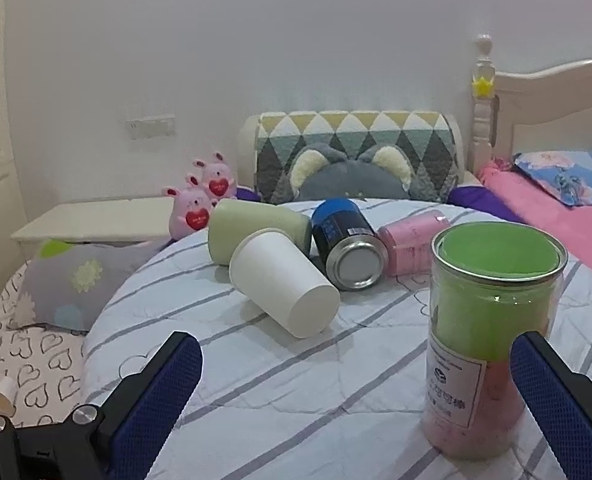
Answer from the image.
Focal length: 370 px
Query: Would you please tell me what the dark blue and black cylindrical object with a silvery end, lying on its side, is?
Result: A drink can
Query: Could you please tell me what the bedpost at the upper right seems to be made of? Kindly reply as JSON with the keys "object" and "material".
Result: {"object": "bedpost", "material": "painted wood"}
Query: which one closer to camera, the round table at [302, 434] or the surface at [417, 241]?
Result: Looks like the round table at [302, 434].
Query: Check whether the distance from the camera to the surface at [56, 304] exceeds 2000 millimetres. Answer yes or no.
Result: no
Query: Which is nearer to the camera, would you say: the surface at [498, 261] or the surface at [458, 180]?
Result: I'd say the surface at [498, 261].
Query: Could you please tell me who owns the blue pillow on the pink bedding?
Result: I'm afraid I can't tell from the photo who owns that pillow.
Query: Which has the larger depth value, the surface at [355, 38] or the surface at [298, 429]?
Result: The surface at [355, 38] lies farther out.
